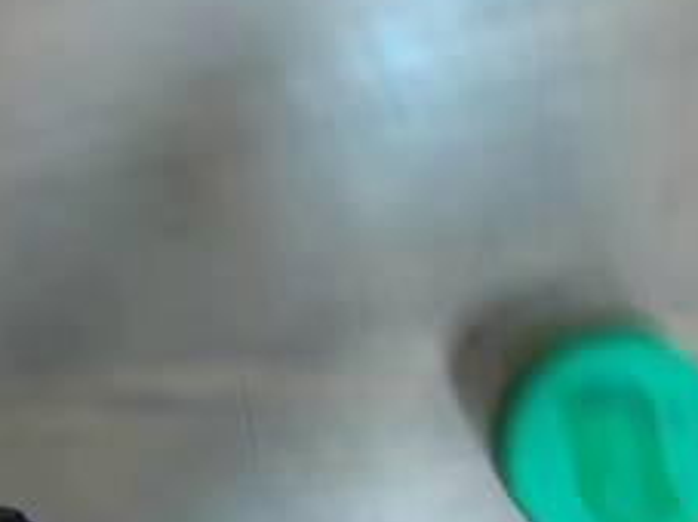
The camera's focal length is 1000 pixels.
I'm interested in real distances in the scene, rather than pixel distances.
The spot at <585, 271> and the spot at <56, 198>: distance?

~18 centimeters

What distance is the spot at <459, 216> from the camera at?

35 centimeters.

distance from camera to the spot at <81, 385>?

I'd estimate 35 centimeters.

